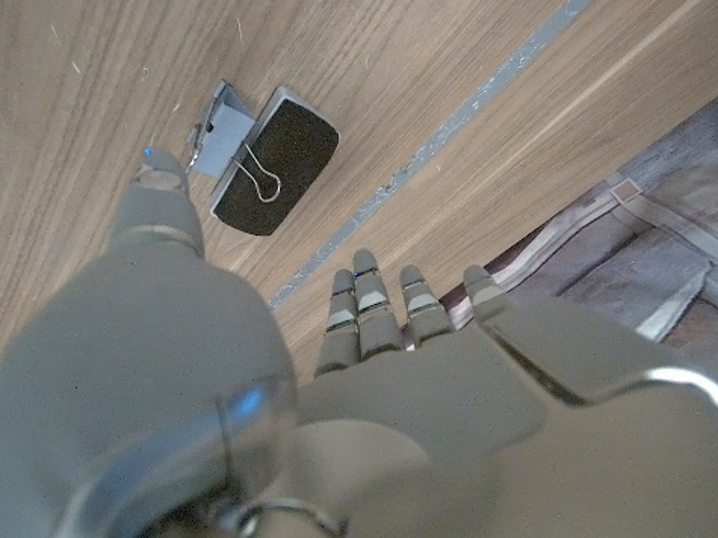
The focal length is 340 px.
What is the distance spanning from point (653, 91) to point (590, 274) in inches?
8.09

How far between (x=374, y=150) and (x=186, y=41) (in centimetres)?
15.9

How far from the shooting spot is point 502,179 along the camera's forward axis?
0.395 m

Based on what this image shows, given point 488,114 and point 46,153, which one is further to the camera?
point 488,114

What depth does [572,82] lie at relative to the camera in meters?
0.326

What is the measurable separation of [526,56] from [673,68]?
0.640ft

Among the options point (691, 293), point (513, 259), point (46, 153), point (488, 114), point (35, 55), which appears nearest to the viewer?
point (35, 55)

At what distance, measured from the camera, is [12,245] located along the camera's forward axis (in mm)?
259

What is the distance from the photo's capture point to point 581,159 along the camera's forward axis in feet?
1.364

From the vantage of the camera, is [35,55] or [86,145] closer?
[35,55]

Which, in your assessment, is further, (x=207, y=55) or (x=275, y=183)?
(x=275, y=183)

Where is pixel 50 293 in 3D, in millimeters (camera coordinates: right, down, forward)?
(-285, 21, 305)

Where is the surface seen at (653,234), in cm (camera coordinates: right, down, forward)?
(35.5, -3.7, 41.4)

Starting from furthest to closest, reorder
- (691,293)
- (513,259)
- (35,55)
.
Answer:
(513,259) > (691,293) > (35,55)

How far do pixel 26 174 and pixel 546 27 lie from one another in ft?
1.305

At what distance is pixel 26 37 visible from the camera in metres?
0.179

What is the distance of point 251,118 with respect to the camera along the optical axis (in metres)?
0.222

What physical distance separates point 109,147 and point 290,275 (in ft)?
0.684

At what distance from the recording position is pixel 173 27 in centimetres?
19.8

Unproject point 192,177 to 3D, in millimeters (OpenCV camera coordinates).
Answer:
(-133, -67, 267)

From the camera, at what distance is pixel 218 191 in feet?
0.869

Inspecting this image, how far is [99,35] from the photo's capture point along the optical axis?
7.44 inches

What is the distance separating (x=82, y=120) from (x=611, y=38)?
0.421 m
